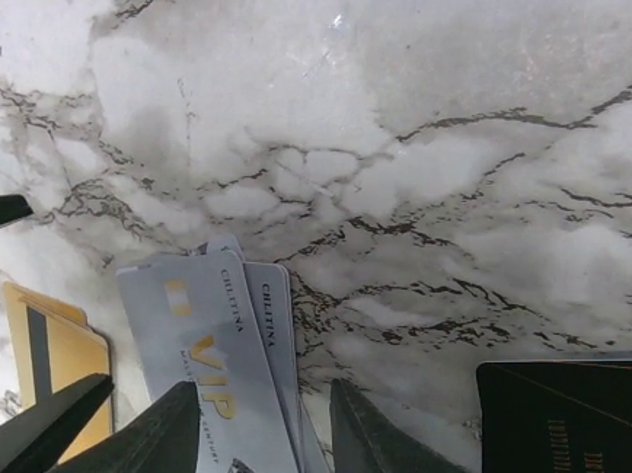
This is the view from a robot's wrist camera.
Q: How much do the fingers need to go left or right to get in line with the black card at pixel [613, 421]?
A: Right 69 mm
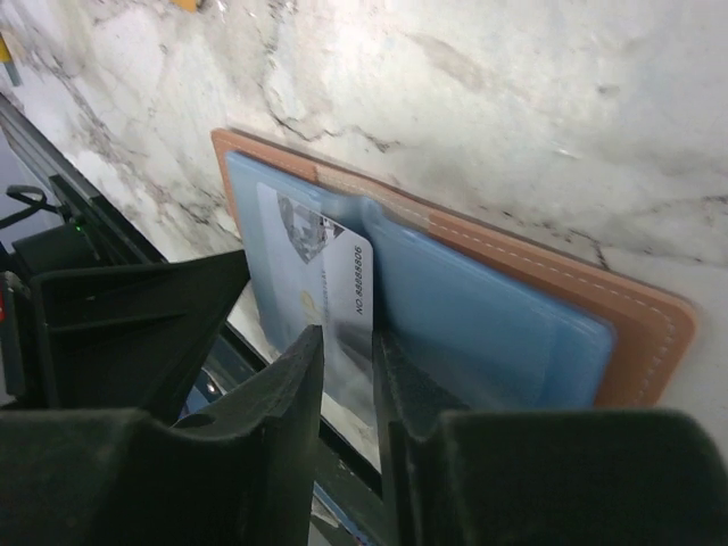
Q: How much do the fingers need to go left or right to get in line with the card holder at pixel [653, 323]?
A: Right 60 mm
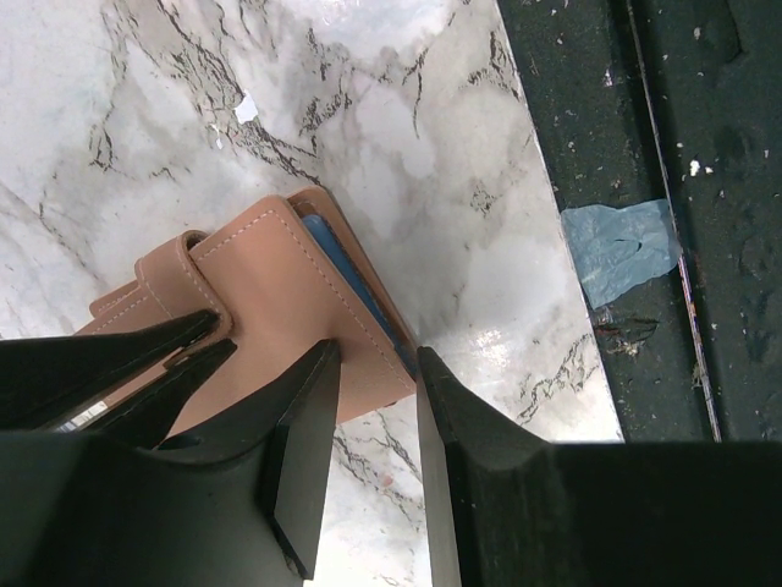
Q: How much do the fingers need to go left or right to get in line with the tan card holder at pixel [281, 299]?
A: Left 28 mm
